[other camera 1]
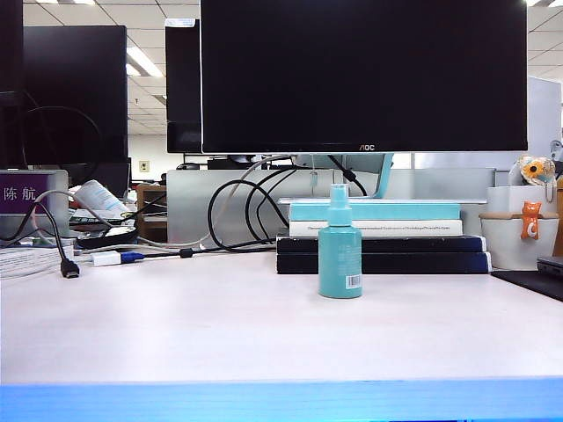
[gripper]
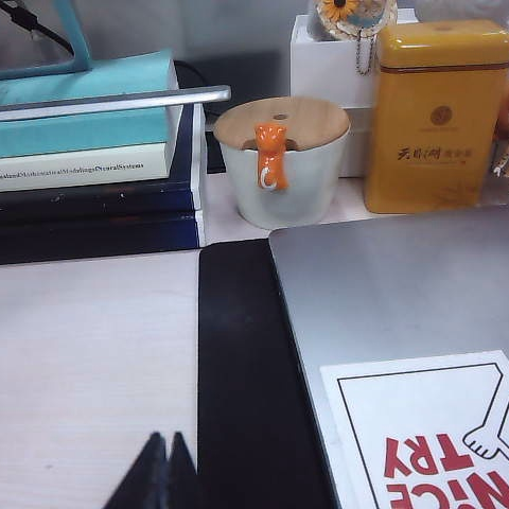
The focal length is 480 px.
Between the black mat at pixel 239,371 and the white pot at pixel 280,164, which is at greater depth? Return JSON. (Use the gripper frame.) {"result": "white pot"}
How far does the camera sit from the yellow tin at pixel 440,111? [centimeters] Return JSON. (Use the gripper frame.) {"result_cm": 33.2}
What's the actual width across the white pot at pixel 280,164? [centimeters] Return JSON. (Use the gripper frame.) {"result_cm": 8.8}
